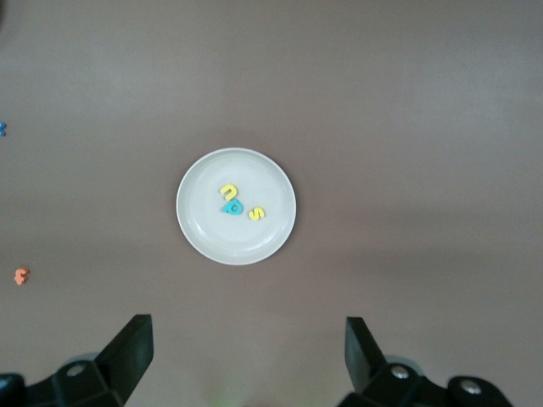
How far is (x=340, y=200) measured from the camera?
55.9 centimetres

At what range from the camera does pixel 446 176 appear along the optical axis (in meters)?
0.547

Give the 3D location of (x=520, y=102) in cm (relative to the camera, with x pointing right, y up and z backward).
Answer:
(39.5, 16.5, -52.1)

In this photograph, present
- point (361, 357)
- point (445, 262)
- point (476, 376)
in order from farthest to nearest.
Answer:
point (476, 376)
point (445, 262)
point (361, 357)

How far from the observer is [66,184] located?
563 mm

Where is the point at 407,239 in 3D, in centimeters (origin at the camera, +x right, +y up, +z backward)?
(23.3, -6.0, -57.0)

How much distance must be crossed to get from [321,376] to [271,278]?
0.224 metres

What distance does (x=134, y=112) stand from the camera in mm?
535

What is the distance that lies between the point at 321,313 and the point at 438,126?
0.379m

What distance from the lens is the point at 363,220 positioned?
1.853 ft

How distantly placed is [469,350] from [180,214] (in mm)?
585

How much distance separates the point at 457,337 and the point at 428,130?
15.15 inches

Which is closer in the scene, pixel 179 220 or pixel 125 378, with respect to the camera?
pixel 125 378

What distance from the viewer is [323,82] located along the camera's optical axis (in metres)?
0.520

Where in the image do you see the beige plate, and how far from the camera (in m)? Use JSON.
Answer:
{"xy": [204, 231], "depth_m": 0.567}

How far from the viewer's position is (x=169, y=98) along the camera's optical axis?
0.530m

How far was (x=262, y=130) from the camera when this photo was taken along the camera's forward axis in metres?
0.538

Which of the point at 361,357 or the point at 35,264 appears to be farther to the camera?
the point at 35,264
